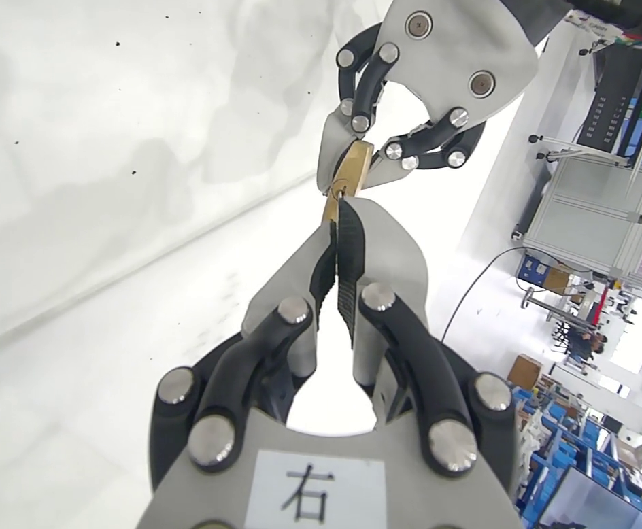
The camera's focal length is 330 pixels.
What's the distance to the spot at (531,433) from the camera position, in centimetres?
277.5 centimetres
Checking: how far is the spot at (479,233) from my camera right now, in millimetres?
2396 millimetres
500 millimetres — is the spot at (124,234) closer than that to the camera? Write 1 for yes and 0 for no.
1
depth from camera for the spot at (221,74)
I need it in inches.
7.9 inches
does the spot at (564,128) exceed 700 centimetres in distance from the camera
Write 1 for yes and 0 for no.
0
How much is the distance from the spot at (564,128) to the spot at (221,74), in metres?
3.733 metres
